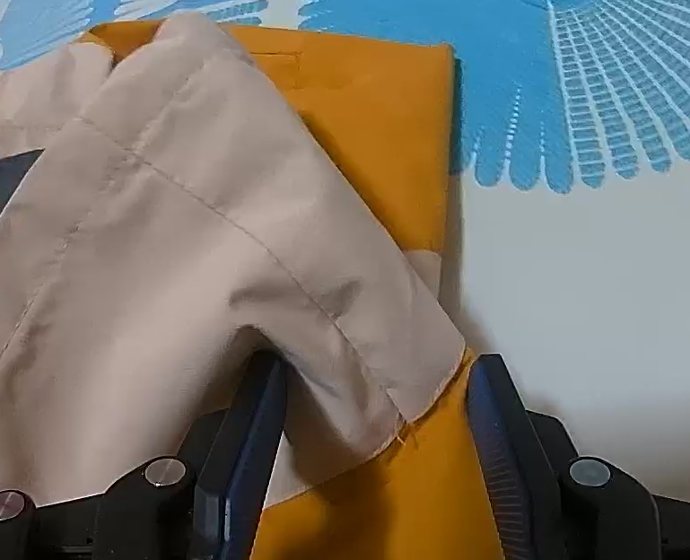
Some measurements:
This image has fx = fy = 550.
Prompt: Can you tell how far the spot at pixel (515,203) is from the camera (cm)? Answer in a sentence.
Response: The camera is 20cm from the spot at pixel (515,203).

Prompt: Can you tell how far the spot at pixel (215,499) is from the camera (cm)? Answer in a sentence.
Response: The camera is 7cm from the spot at pixel (215,499).

Prompt: Can you tell how far the jacket at pixel (156,224) is from the camera (cm)? Answer in a sentence.
Response: The camera is 12cm from the jacket at pixel (156,224).

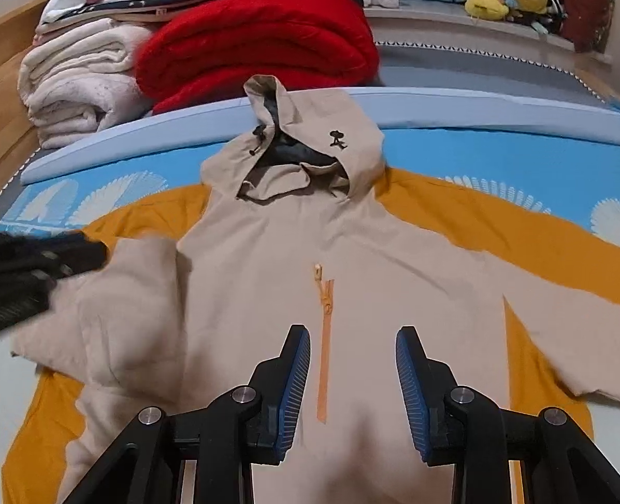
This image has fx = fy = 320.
Prompt: Can you tell how far the spot at pixel (330,2) is from the camera (cm)? Answer in a sentence.
Response: The camera is 54cm from the spot at pixel (330,2).

Prompt: Can you tell how far the zip at pixel (323,345) is from the camera (cm)? Answer in a sentence.
Response: The camera is 28cm from the zip at pixel (323,345).

Prompt: Can you tell how far the spot at pixel (442,74) is from the camera (cm)? Answer in a sentence.
Response: The camera is 70cm from the spot at pixel (442,74).

